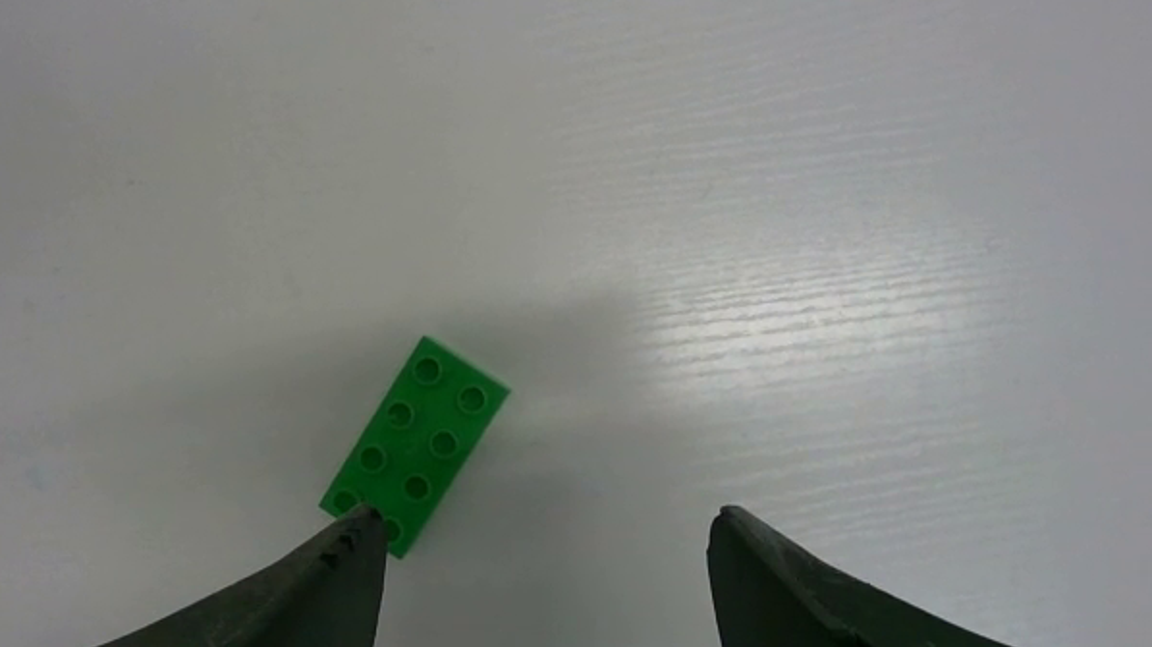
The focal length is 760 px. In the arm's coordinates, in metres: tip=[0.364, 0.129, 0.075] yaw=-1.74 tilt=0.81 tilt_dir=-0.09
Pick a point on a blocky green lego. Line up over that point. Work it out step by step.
Blocky green lego: at (440, 404)
Going straight down, the gripper lands at: (571, 468)
Gap right in the image ~ -0.038 m
Gap up in the image ~ 0.021 m
Image right, in the arm's axes = (cos(yaw), sin(yaw)) = (cos(-1.74), sin(-1.74)) = (-0.168, -0.986)
Image up, in the arm's axes = (-sin(yaw), cos(yaw)) = (0.986, -0.168)
Move = gap right * image right + gap up * image up = -0.038 * (-0.168, -0.986) + 0.021 * (0.986, -0.168) = (0.027, 0.034) m
Target = tip + move = (0.364, 0.129) + (0.027, 0.034) = (0.391, 0.163) m
Length of the move = sqrt(0.027**2 + 0.034**2) = 0.043 m
Lined up before moving (within 0.02 m)? 0.043 >= 0.02, so no
